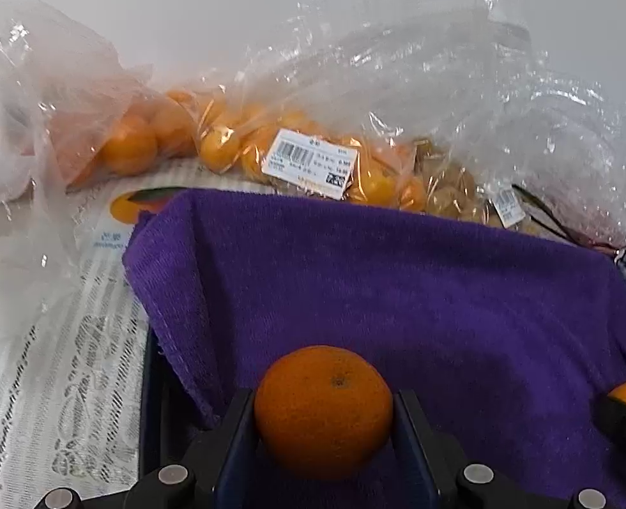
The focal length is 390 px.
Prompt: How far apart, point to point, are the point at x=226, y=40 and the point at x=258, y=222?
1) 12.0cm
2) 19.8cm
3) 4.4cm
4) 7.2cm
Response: 2

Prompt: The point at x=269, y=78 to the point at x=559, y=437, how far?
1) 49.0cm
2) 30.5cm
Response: 2

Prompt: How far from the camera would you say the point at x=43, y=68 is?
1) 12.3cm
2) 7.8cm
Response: 1

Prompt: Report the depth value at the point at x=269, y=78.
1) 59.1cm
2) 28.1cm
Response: 2

